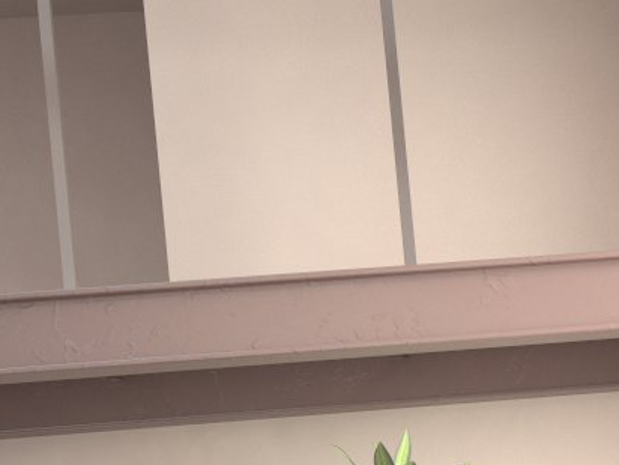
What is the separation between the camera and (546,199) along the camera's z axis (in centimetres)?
461

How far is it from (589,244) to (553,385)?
52 centimetres

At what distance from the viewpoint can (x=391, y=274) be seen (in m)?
3.70

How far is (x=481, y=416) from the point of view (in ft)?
14.1

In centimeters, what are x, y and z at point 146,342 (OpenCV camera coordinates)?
(-42, 28, 369)

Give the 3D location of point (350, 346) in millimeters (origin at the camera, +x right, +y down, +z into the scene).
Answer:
(100, 277, 3627)

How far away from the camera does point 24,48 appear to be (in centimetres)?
676

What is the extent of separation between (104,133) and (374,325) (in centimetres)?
319

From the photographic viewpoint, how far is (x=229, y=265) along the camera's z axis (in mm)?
4590

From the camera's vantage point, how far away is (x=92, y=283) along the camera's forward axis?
21.0ft

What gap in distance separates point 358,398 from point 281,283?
2.40 ft

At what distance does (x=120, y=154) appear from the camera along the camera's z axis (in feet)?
21.6

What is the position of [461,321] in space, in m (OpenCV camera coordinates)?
(0.39, 0.21, 3.67)

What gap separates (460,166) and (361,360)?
74 centimetres

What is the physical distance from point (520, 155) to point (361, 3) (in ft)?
2.28

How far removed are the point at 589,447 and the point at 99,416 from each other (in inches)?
59.7

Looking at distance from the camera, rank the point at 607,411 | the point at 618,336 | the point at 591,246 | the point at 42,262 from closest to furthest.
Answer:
the point at 618,336 → the point at 607,411 → the point at 591,246 → the point at 42,262

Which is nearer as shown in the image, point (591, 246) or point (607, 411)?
point (607, 411)

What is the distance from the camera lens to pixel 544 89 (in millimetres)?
4730

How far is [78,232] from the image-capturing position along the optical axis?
6.48 m

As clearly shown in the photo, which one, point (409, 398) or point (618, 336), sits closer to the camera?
point (618, 336)

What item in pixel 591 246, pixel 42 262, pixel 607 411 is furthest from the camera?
pixel 42 262

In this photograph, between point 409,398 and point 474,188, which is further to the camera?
point 474,188
